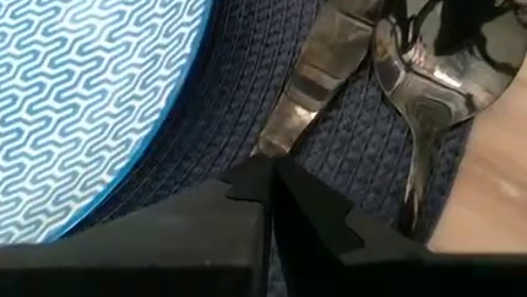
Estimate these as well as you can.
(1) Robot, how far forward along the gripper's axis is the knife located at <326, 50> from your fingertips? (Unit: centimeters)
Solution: Around 2.5 cm forward.
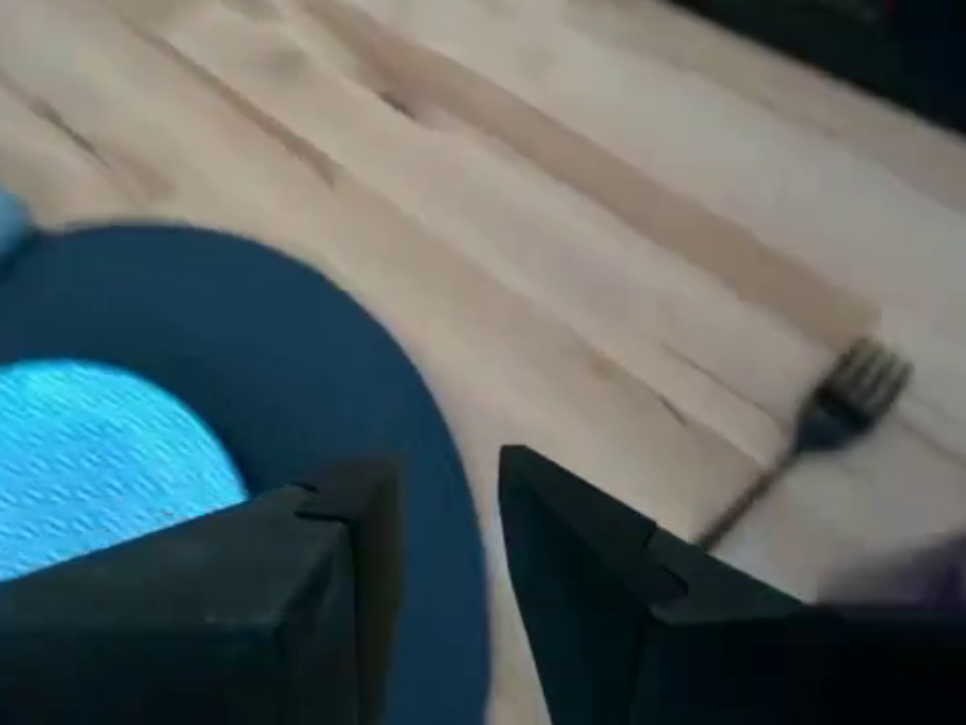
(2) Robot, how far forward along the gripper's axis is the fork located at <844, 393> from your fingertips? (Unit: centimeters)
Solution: Around 13.5 cm forward.
